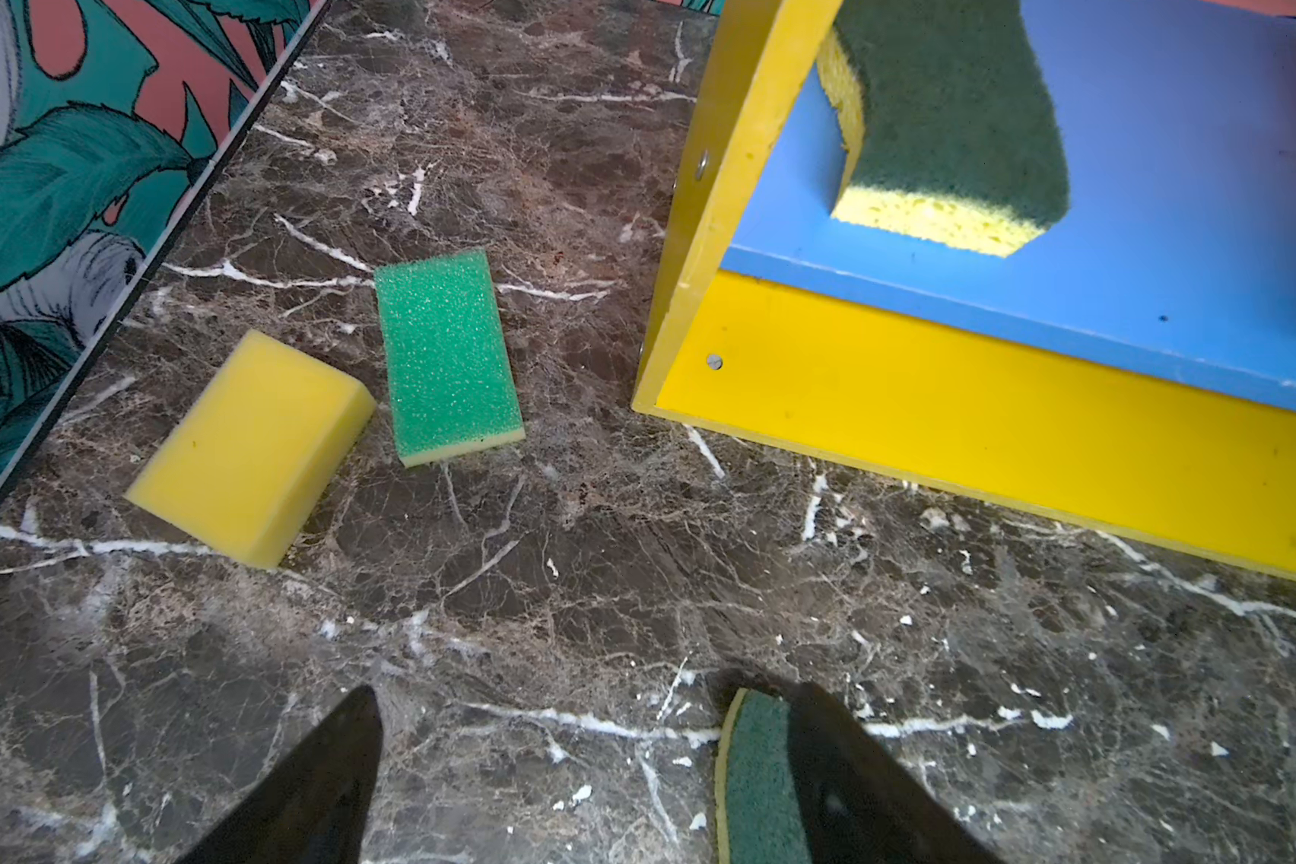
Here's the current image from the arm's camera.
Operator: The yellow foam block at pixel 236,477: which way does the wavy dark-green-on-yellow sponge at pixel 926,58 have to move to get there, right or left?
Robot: left
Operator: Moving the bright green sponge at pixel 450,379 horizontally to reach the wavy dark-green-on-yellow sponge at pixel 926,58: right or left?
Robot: right
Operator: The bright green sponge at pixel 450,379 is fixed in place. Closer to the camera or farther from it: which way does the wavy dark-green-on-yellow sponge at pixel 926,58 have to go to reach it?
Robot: farther
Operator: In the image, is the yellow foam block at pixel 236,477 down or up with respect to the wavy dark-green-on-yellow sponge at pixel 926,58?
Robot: down
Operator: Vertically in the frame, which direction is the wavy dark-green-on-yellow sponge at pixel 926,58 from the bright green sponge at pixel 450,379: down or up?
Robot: up
